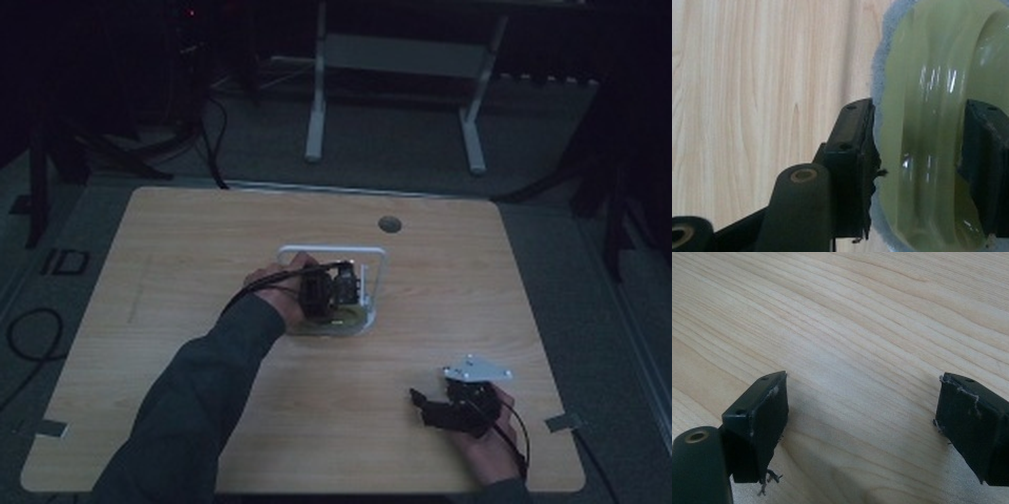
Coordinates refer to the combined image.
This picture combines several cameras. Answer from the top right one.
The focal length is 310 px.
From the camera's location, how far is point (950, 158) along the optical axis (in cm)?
9.6

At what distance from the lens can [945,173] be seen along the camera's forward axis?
9.7cm

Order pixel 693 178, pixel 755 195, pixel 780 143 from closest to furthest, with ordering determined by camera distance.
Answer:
pixel 780 143 < pixel 755 195 < pixel 693 178

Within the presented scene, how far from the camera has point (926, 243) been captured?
10.7 cm

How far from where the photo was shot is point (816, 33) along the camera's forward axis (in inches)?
9.00

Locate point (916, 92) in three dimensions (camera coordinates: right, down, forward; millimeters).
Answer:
(25, -11, 98)

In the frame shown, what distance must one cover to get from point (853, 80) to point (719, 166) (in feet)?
0.571

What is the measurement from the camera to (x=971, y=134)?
3.58 inches

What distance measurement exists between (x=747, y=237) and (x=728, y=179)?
258mm

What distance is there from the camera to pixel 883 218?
4.59 inches

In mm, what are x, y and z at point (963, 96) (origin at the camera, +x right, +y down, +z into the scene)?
(40, -9, 95)

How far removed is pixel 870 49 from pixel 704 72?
0.188 meters

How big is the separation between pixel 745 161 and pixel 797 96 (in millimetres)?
87

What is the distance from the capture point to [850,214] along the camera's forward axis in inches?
3.08

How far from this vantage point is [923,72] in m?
0.097

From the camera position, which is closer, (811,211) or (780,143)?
(811,211)

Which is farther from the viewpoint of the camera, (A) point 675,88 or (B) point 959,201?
(A) point 675,88
